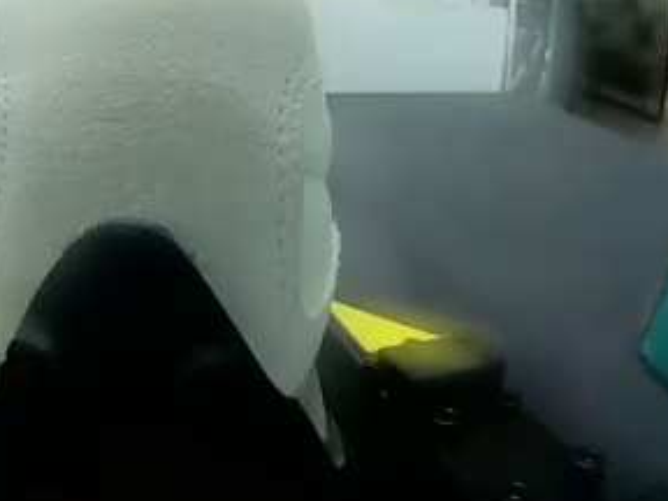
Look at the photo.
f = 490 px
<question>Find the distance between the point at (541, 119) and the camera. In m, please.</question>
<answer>I'd say 0.450 metres.</answer>
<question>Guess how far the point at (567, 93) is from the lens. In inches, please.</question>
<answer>The camera is 128.8 inches from the point at (567, 93).</answer>
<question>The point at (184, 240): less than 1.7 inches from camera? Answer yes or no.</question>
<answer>no</answer>
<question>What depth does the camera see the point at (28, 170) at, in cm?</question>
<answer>Somewhere near 6.4 centimetres.</answer>
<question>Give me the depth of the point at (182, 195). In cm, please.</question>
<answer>Estimated at 7.1 centimetres.</answer>
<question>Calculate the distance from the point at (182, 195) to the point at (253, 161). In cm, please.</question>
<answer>They're about 1.3 centimetres apart.</answer>
